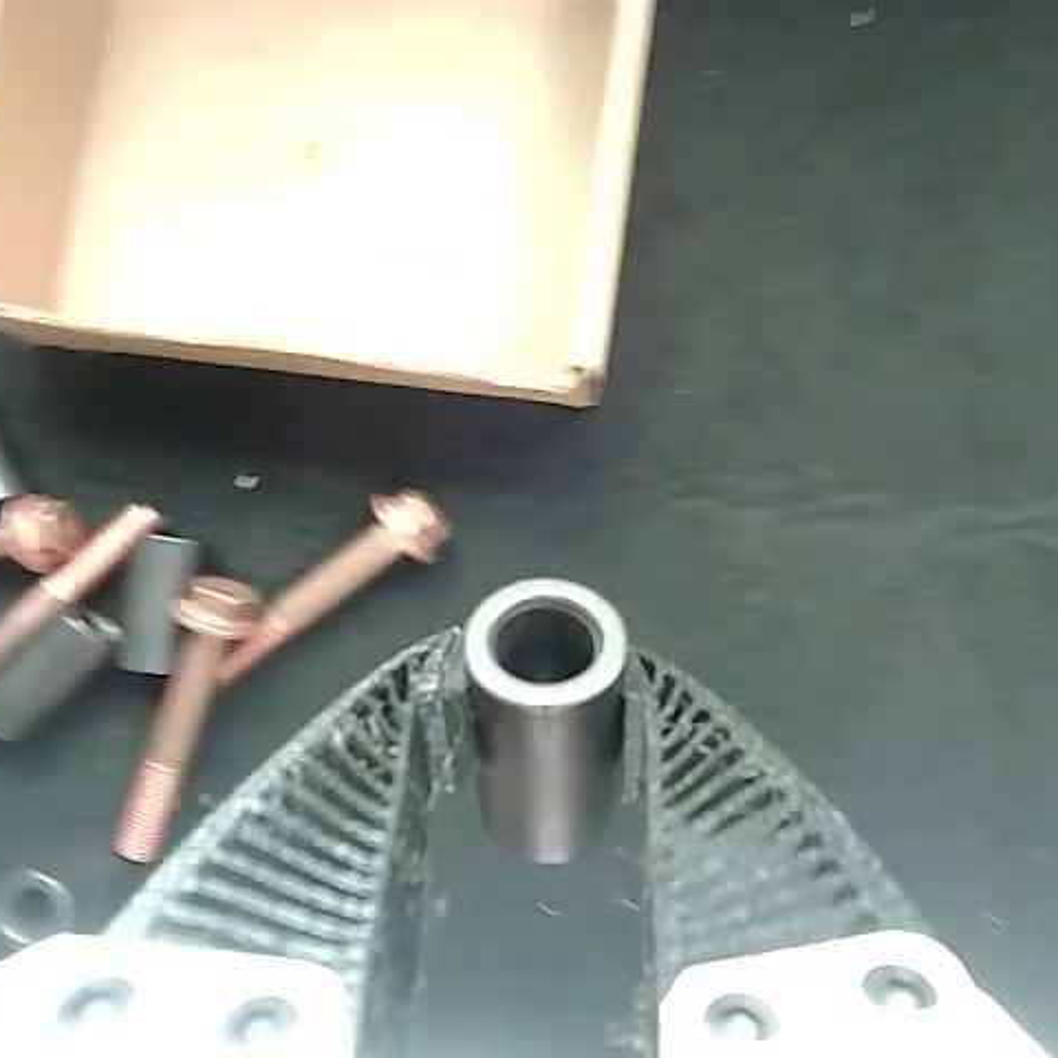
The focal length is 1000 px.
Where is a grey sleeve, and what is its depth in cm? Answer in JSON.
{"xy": [543, 761], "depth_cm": 12.1}
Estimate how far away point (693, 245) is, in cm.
27.9
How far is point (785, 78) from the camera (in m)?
0.28
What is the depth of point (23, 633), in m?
0.26
